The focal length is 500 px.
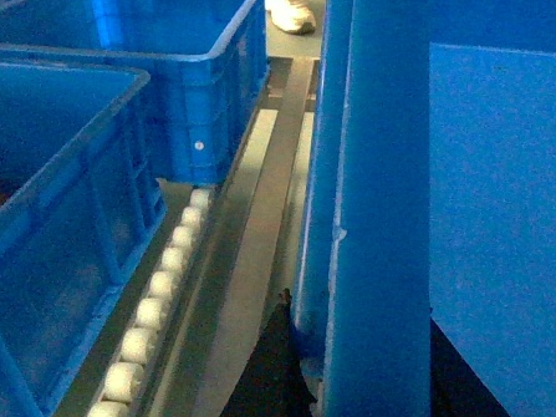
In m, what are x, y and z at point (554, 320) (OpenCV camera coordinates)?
(0.126, 0.051, 0.220)

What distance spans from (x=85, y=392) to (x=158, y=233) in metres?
0.20

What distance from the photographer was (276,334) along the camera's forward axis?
0.09 metres

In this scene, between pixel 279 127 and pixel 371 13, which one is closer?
pixel 371 13

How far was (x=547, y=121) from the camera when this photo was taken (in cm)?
26.5

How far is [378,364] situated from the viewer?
0.07m

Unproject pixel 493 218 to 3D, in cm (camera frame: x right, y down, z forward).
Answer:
(10.8, 0.5, 24.5)

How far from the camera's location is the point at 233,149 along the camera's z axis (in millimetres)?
658

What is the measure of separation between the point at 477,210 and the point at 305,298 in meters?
0.19

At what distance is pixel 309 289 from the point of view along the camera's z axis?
3.41 inches

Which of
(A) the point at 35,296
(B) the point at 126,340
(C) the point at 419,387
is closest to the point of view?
(C) the point at 419,387

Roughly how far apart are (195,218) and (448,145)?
0.37m

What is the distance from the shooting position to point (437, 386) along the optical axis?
0.07 m

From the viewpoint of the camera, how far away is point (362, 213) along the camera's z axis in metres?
0.08

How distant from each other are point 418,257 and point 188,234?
1.633ft

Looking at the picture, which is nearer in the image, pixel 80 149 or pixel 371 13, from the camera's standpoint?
pixel 371 13

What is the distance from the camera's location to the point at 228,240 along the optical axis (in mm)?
582

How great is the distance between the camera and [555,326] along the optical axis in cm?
21.9

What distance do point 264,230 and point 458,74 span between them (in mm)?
336

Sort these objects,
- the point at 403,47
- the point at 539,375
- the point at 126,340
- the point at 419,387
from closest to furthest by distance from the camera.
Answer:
the point at 419,387
the point at 403,47
the point at 539,375
the point at 126,340

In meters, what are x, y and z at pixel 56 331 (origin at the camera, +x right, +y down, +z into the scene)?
(-0.168, 0.094, 0.393)

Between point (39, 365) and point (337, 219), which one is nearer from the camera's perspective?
point (337, 219)

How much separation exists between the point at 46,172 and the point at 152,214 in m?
0.19
